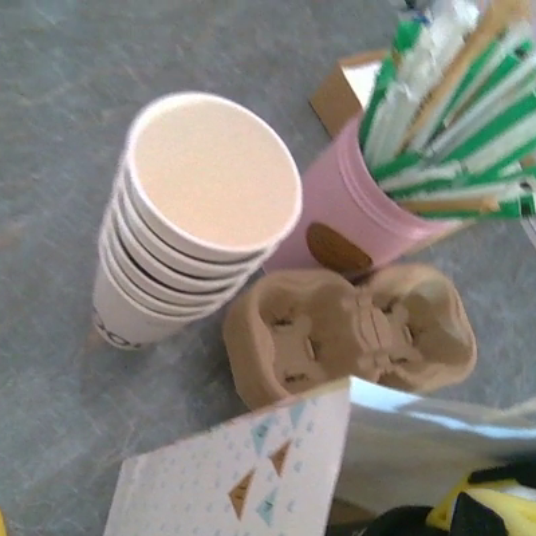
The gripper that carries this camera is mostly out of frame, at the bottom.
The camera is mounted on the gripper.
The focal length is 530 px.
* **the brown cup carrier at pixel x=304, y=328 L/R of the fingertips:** right
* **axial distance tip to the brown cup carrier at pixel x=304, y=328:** 0.318 m
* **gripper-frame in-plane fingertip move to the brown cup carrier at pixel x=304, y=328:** right: 0.063 m and down: 0.120 m
